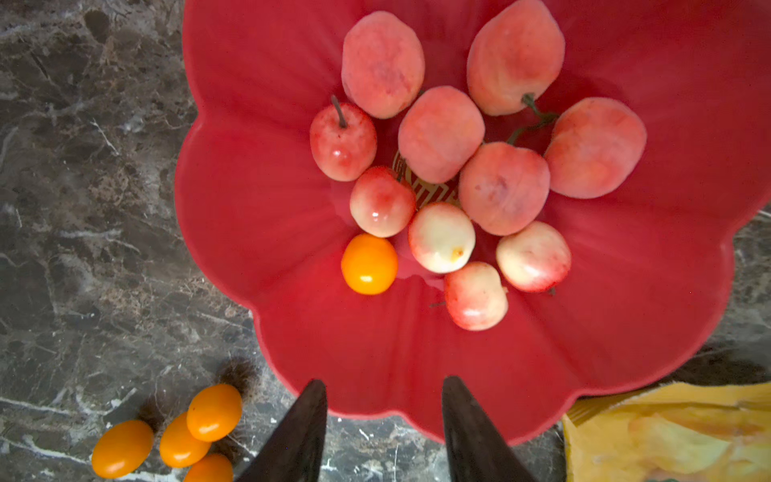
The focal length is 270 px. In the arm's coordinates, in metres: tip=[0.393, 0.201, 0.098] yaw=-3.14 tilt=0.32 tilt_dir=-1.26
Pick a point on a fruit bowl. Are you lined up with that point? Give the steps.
Fruit bowl: pixel (250, 175)
Where the gripper would land: (397, 308)
Offset right in the picture ≈ -0.077 m
Offset up in the picture ≈ 0.073 m
Picture right, in the arm's axes = (cos(yaw), sin(yaw)) = (cos(-3.14), sin(-3.14)) = (-1.000, -0.002)
Picture up, in the arm's axes = (-sin(yaw), cos(yaw)) = (0.002, -1.000)
Move = offset right × picture right + offset up × picture up = -0.077 × (-1.000, -0.002) + 0.073 × (0.002, -1.000) = (0.077, -0.073) m
Target = tip + move = (0.393, 0.201) + (0.077, -0.073) = (0.470, 0.128) m
Length of the move = √(0.077² + (-0.073)²) = 0.106 m
Lined up (within 0.02 m)? 0.106 ≥ 0.02, so no
